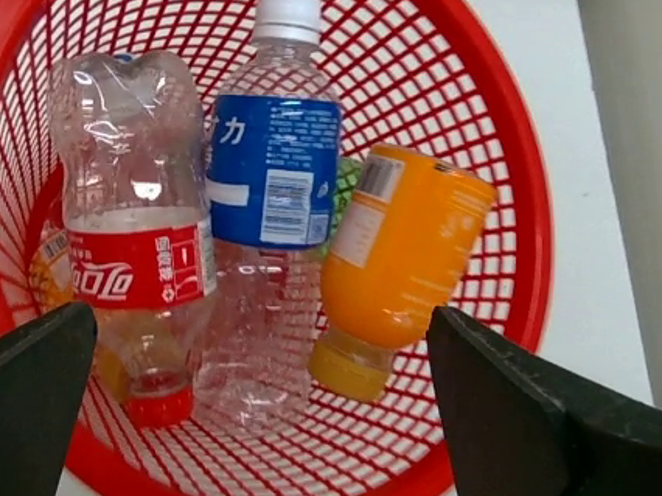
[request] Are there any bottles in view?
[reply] Yes, there are several.
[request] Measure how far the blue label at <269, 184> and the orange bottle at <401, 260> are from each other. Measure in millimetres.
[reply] Roughly 68 millimetres.
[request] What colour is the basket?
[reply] Red.
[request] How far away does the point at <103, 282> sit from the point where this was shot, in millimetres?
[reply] Roughly 241 millimetres.
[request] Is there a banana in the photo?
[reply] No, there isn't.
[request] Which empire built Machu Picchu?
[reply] Machu Picchu was built by the Inca Empire.
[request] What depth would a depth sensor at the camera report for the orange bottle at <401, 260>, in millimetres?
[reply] Roughly 278 millimetres.
